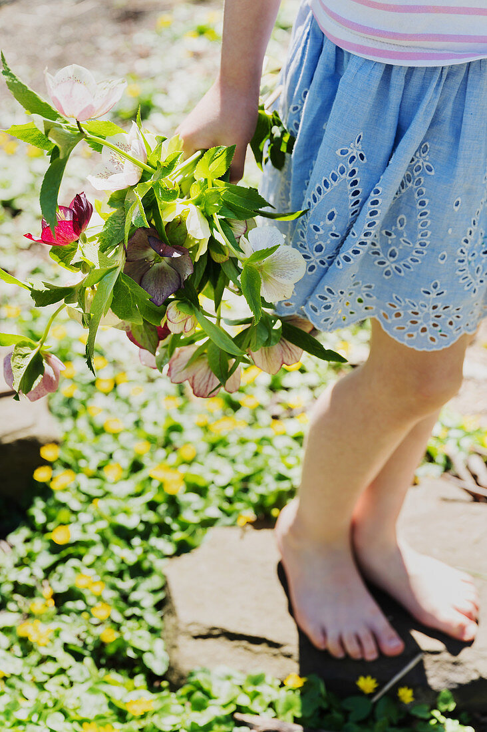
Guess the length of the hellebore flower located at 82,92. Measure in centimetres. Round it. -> 6 centimetres
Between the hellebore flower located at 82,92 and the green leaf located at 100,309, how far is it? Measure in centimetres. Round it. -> 19 centimetres
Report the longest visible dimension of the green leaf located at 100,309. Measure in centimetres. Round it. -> 9 centimetres
